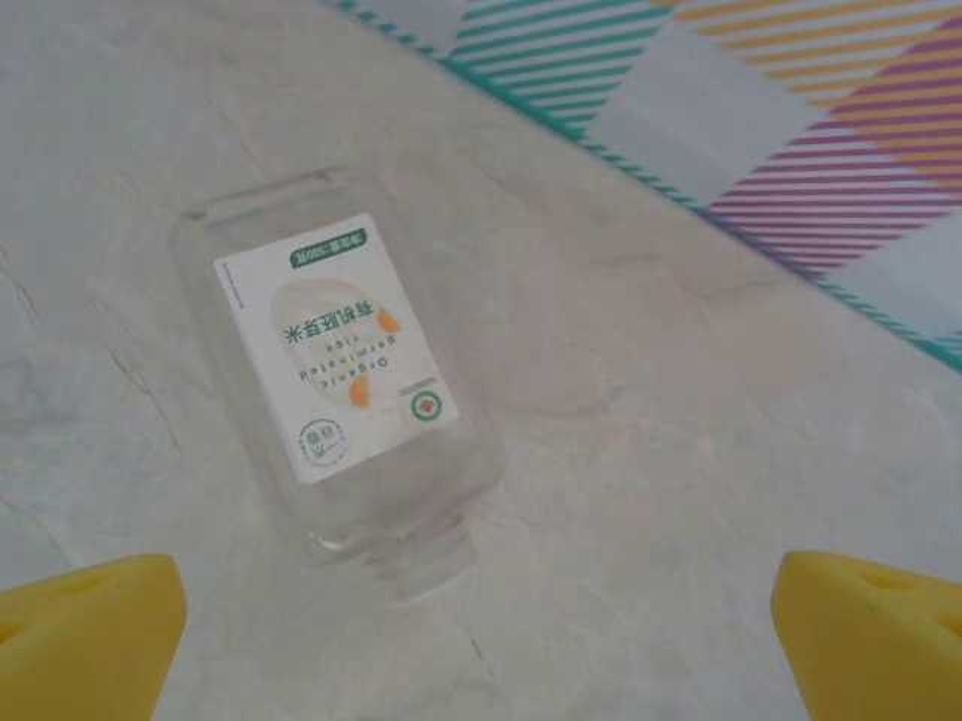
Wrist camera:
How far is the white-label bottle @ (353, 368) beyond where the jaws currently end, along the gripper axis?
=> about 12.2 centimeters
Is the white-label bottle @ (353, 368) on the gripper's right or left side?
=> left
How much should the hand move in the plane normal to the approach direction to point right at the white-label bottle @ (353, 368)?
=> left by 4.3 centimeters, down by 2.3 centimeters
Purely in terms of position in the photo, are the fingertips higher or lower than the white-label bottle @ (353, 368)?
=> lower
